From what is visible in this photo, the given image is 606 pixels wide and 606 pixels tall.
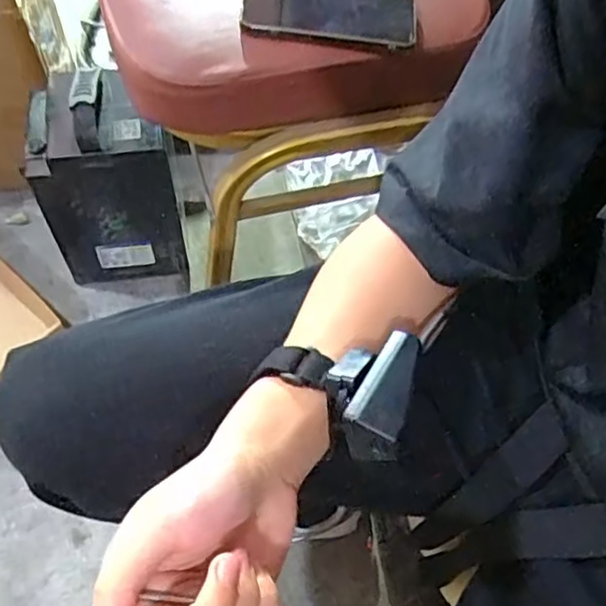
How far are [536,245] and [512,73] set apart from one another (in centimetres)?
10.7

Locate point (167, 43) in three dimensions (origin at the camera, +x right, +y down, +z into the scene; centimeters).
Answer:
(-12.6, -23.8, 60.9)

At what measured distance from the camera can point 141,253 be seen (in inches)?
39.36

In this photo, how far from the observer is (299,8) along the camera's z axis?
63.6 cm

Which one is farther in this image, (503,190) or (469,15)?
(469,15)

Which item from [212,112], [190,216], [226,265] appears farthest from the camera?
[190,216]

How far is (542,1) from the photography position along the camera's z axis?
325 millimetres

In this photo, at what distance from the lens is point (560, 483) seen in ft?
1.37

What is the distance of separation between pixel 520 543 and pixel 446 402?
0.11m

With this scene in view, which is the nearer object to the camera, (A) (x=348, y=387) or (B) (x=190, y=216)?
(A) (x=348, y=387)

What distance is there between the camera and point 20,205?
3.709 ft

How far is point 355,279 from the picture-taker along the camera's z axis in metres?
0.41

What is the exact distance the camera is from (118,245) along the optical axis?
3.208 ft

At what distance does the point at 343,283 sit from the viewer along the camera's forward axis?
1.349ft

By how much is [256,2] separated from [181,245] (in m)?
0.45

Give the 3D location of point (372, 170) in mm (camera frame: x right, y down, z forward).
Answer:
(117, -221, 1095)

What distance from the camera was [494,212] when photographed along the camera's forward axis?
0.38 m

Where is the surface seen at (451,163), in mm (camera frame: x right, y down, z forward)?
(90, -84, 395)

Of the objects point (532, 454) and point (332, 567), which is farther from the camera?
point (332, 567)

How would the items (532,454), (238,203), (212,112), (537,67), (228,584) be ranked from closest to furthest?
1. (228,584)
2. (537,67)
3. (532,454)
4. (212,112)
5. (238,203)

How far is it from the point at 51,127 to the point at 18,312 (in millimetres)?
358

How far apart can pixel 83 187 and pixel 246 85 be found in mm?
360

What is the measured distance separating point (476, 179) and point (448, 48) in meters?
0.32
